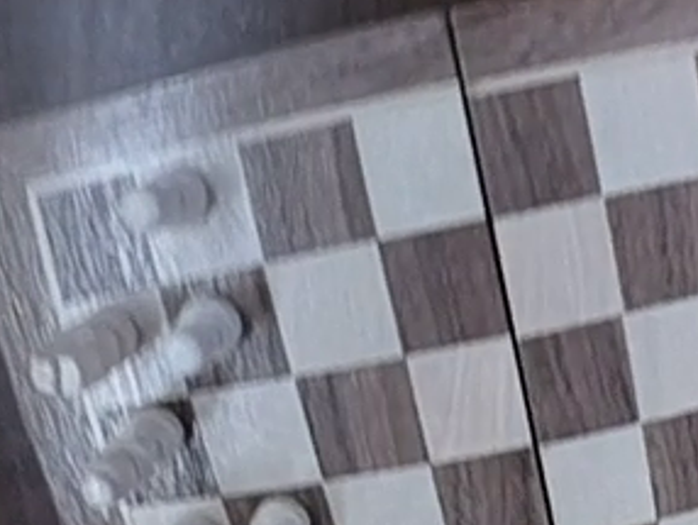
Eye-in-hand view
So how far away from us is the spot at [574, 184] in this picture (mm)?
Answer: 197 mm.
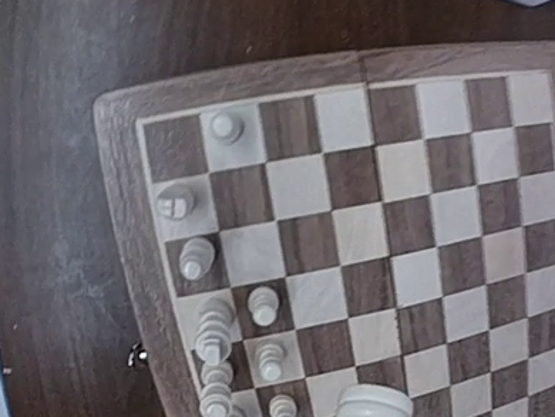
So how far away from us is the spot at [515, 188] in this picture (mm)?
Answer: 263 mm.
